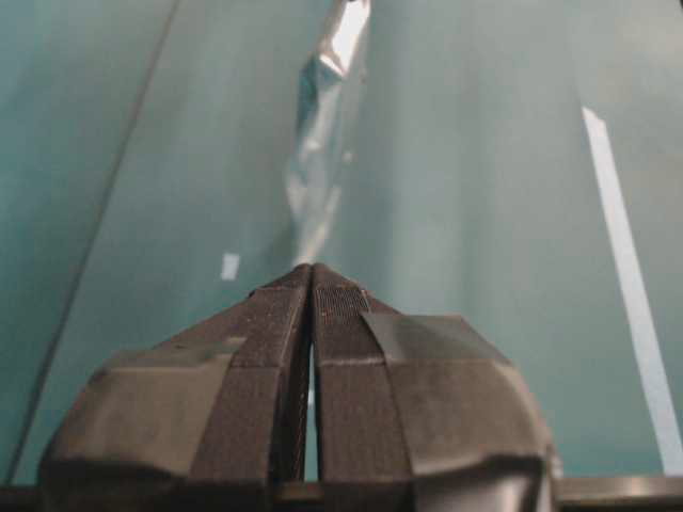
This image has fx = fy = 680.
depth at the surface at (537, 251) = 0.396 metres
the surface at (538, 334) distance from viewpoint = 0.363 metres
the surface at (560, 388) / the surface at (401, 294) distance = 0.094 metres
the surface at (259, 245) camera range = 0.378 metres
the surface at (538, 334) → the surface at (537, 251) length = 0.056 metres
depth of the surface at (515, 189) = 0.423 metres
